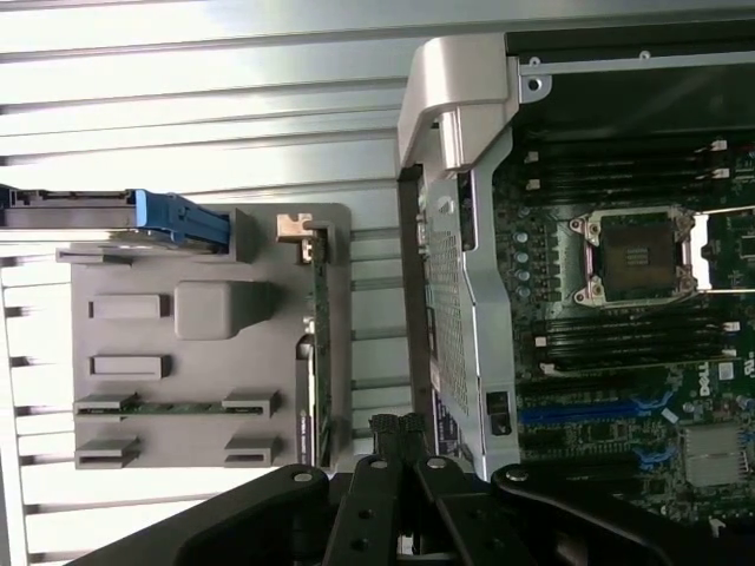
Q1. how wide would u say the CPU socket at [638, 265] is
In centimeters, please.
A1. 8.2 cm.

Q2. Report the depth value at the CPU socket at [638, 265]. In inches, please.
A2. 14.0 in.

